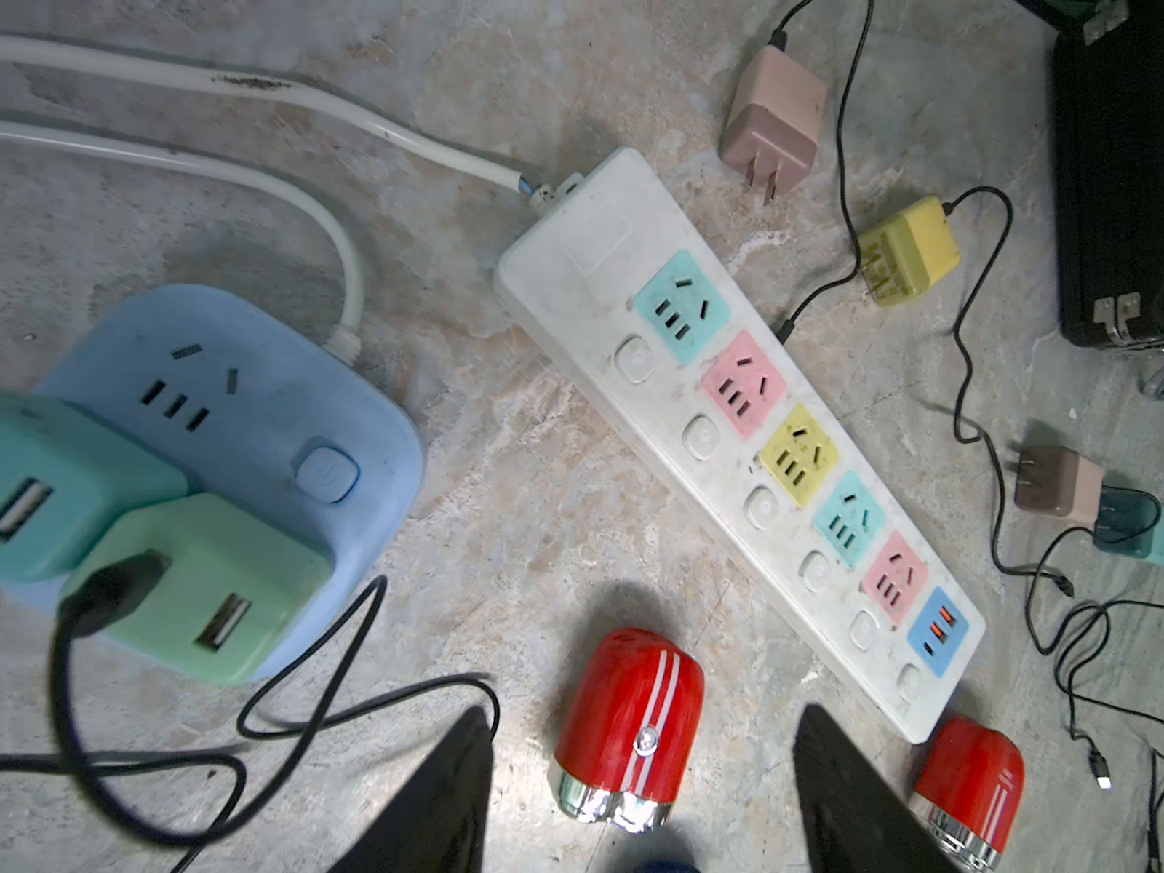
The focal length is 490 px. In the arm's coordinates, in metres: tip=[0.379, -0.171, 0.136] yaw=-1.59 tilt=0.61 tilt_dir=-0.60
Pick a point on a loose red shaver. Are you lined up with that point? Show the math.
Loose red shaver: pixel (631, 726)
Going straight down, the gripper lands at: (538, 580)
Gap right in the image ~ 0.032 m
Gap up in the image ~ -0.051 m
Image right, in the arm's axes = (cos(yaw), sin(yaw)) = (cos(-1.59), sin(-1.59)) = (-0.019, -1.000)
Image up, in the arm's axes = (-sin(yaw), cos(yaw)) = (1.000, -0.019)
Move = gap right * image right + gap up * image up = 0.032 * (-0.019, -1.000) + (-0.051) * (1.000, -0.019) = (-0.052, -0.031) m
Target = tip + move = (0.379, -0.171) + (-0.052, -0.031) = (0.327, -0.202) m
Length of the move = sqrt((-0.052)**2 + (-0.031)**2) = 0.061 m
Lined up (within 0.02 m)? 0.061 >= 0.02, so no
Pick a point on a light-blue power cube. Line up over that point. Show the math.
Light-blue power cube: pixel (257, 423)
Going straight down, the gripper lands at: (538, 580)
Gap right in the image ~ -0.093 m
Gap up in the image ~ 0.060 m
Image right, in the arm's axes = (cos(yaw), sin(yaw)) = (cos(-1.59), sin(-1.59)) = (-0.019, -1.000)
Image up, in the arm's axes = (-sin(yaw), cos(yaw)) = (1.000, -0.019)
Move = gap right * image right + gap up * image up = -0.093 * (-0.019, -1.000) + 0.060 * (1.000, -0.019) = (0.062, 0.092) m
Target = tip + move = (0.379, -0.171) + (0.062, 0.092) = (0.441, -0.079) m
Length of the move = sqrt(0.062**2 + 0.092**2) = 0.111 m
Already lined up (within 0.02 m)? 0.111 >= 0.02, so no
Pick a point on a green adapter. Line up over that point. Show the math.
Green adapter: pixel (204, 597)
Going straight down, the gripper lands at: (538, 580)
Gap right in the image ~ -0.088 m
Gap up in the image ~ 0.018 m (as if seen from straight overhead; perspective puts the point's pixel below the landing spot)
Image right, in the arm's axes = (cos(yaw), sin(yaw)) = (cos(-1.59), sin(-1.59)) = (-0.019, -1.000)
Image up, in the arm's axes = (-sin(yaw), cos(yaw)) = (1.000, -0.019)
Move = gap right * image right + gap up * image up = -0.088 * (-0.019, -1.000) + 0.018 * (1.000, -0.019) = (0.020, 0.088) m
Target = tip + move = (0.379, -0.171) + (0.020, 0.088) = (0.399, -0.083) m
Length of the move = sqrt(0.020**2 + 0.088**2) = 0.090 m
Already lined up (within 0.02 m)? 0.090 >= 0.02, so no
